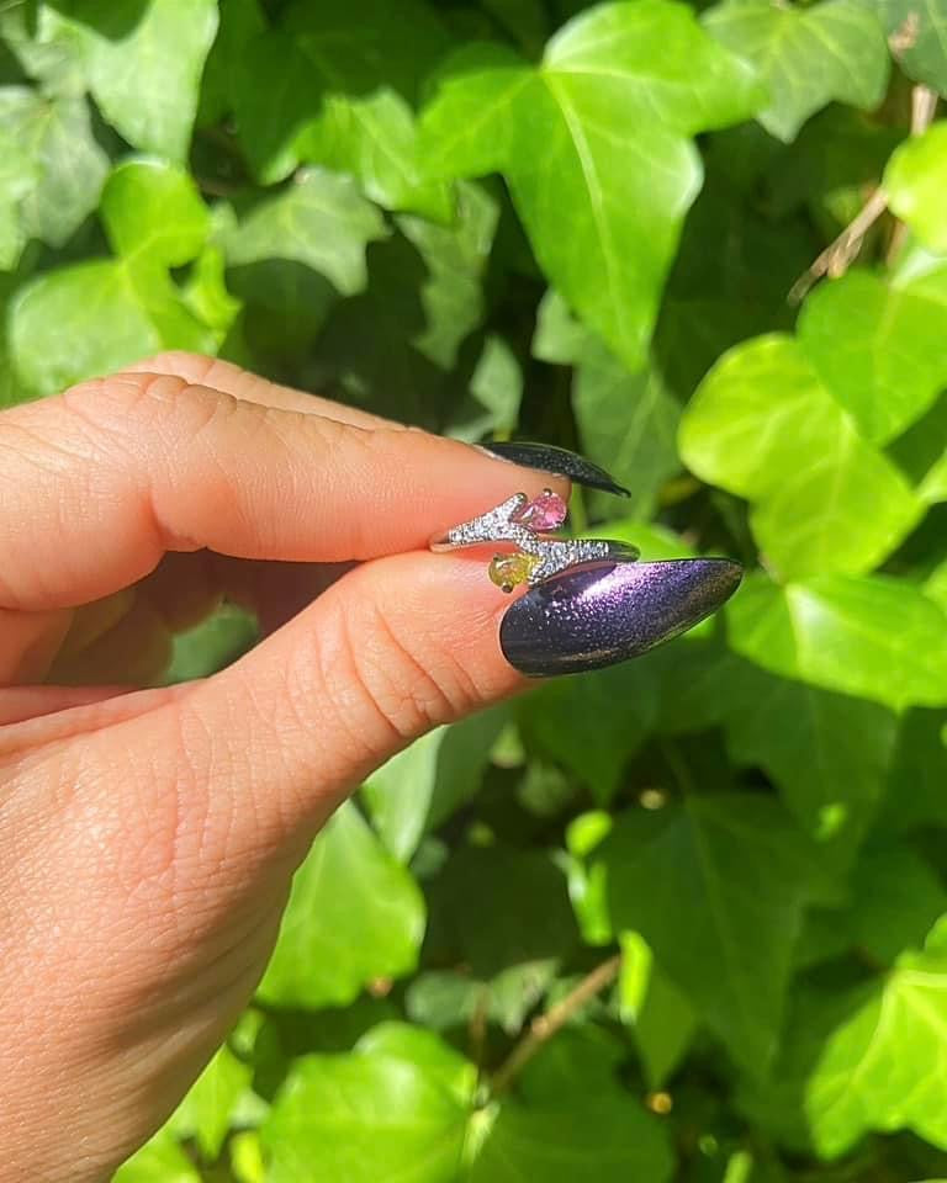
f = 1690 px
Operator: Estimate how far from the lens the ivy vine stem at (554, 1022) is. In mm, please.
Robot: 326
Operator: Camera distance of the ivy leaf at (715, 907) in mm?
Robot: 292
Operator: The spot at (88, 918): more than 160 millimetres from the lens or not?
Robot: yes
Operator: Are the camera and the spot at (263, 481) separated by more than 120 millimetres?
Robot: yes
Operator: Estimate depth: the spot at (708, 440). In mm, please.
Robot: 266
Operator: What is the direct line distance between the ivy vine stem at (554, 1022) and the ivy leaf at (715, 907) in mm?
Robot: 51
